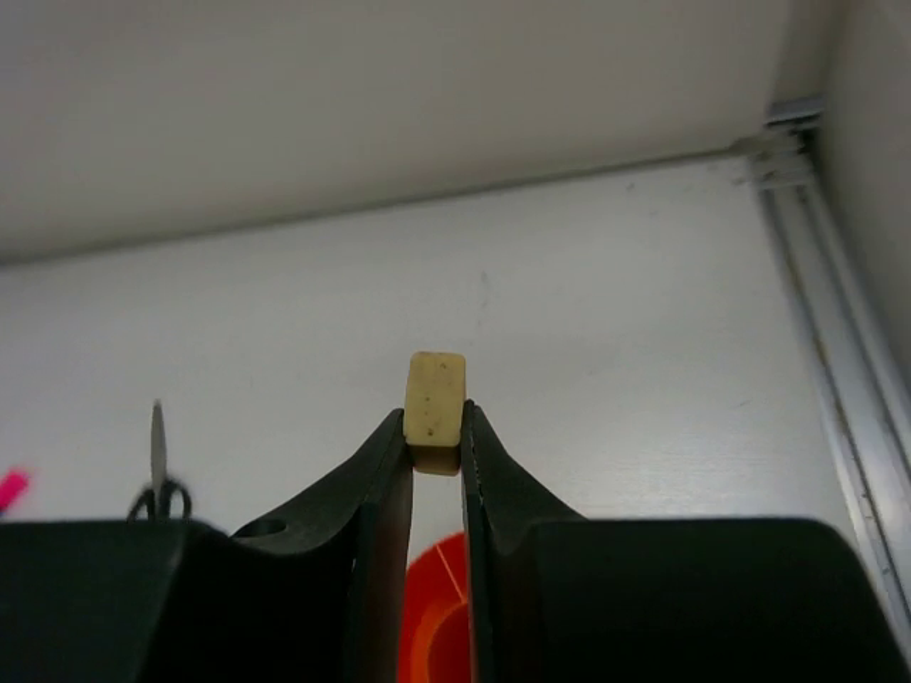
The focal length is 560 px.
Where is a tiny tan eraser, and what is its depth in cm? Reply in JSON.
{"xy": [434, 392], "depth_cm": 12.6}
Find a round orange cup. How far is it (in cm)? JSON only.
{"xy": [434, 655], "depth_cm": 29.4}
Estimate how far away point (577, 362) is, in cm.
48.6
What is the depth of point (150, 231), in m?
0.743
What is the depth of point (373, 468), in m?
0.099
